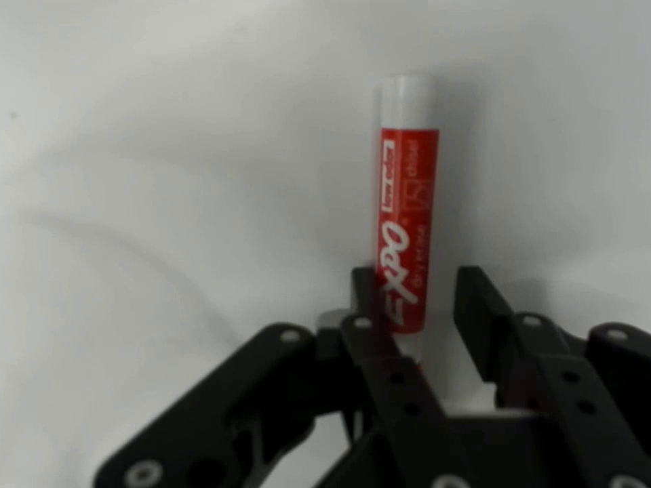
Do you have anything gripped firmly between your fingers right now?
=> No, the fingers are open around a marker.
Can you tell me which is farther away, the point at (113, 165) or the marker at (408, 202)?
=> point at (113, 165)
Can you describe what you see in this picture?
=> A red and white Expo dry erase marker lies on a plain white surface, with black gripper fingers reaching in from the bottom on either side of it.
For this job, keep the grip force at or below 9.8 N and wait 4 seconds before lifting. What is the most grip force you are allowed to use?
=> The most grip force I am allowed to use is 9.8 N.
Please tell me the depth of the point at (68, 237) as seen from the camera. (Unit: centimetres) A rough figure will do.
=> 18
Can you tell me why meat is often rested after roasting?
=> Resting lets the juices settle back through the meat, so less runs out when it is carved.
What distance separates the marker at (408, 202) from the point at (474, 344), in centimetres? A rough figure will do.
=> 5
